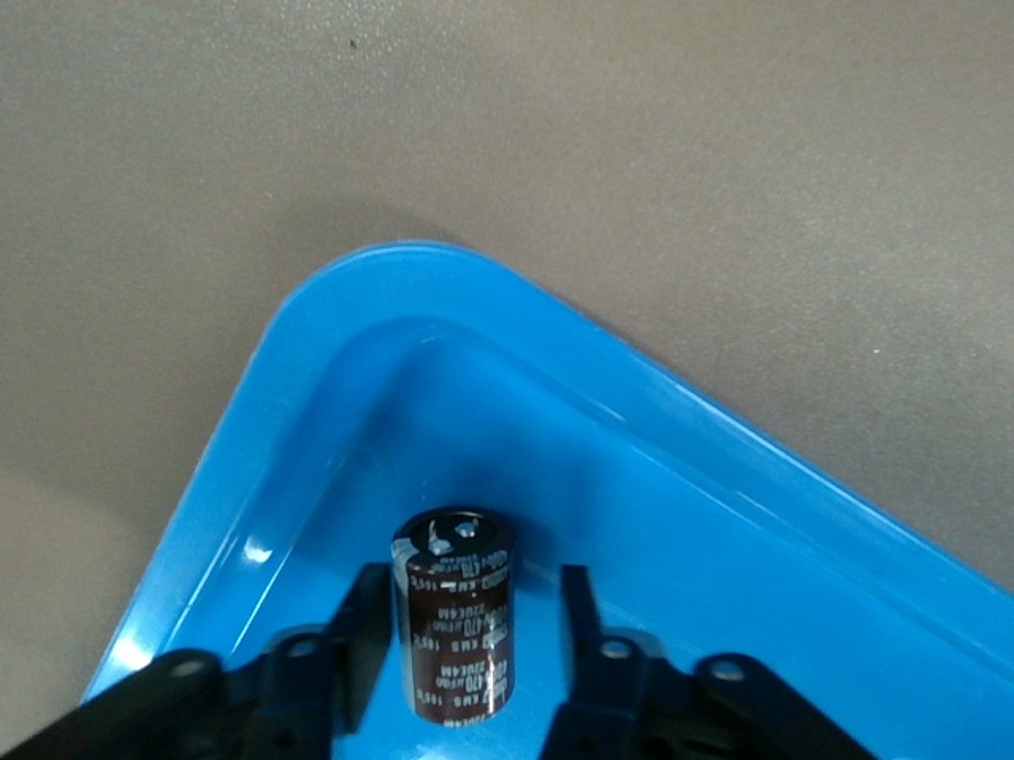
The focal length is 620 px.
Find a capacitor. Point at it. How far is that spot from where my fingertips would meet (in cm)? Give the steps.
Where the fingertips would meet: pixel (473, 618), depth ~ 16.4 cm
Capacitor: pixel (455, 588), depth ~ 13.5 cm
Forward = object depth - fingertip depth = 13.5 - 16.4 = -2.9 cm
Right of the fingertips ~ -0.2 cm
Down from the fingertips ~ -1.8 cm
Total distance = sqrt(forward**2 + right**2 + down**2) = sqrt((-2.9)**2 + (-0.2)**2 + (-1.8)**2) = 3.4 cm
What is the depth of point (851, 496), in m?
0.127
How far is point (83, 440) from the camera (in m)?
0.170
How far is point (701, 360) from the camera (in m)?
0.148
